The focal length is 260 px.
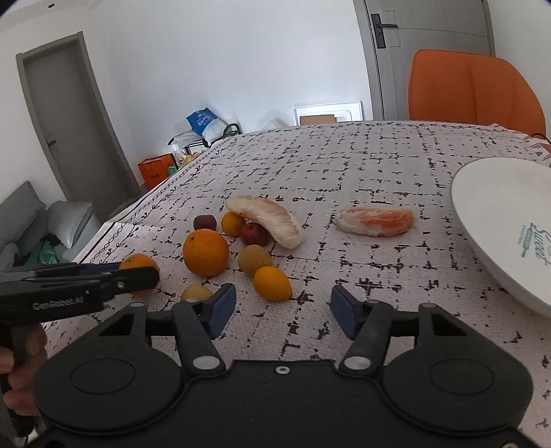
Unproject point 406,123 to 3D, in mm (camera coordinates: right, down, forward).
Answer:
(231, -196, 415)

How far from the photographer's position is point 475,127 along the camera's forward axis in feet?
1.16

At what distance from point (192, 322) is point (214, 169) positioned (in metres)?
0.38

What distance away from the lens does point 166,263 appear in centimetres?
24.1

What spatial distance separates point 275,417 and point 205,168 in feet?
1.45

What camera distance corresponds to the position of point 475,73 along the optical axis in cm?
49.0

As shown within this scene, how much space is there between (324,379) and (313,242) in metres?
0.17

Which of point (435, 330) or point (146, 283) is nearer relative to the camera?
point (435, 330)

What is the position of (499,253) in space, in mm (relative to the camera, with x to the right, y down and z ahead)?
(167, 20, 145)

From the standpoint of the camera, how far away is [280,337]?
15.3 cm

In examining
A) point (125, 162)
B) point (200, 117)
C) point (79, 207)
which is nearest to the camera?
point (79, 207)

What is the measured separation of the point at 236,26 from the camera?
1.37 metres

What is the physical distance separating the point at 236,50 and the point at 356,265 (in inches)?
73.94

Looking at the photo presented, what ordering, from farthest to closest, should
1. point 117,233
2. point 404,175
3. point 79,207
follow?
point 79,207, point 117,233, point 404,175

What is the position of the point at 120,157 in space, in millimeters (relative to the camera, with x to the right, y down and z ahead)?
(-1686, -728, 2204)

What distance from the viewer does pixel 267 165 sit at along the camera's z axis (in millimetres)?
370

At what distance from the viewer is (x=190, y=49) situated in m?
1.56

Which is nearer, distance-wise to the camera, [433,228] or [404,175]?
[433,228]

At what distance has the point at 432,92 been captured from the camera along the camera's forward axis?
0.52 meters

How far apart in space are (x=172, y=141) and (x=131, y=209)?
183.1cm

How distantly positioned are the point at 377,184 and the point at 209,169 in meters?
0.29

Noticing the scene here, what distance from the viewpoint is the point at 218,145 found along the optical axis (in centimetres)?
54.1

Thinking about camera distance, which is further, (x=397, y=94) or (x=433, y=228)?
(x=397, y=94)
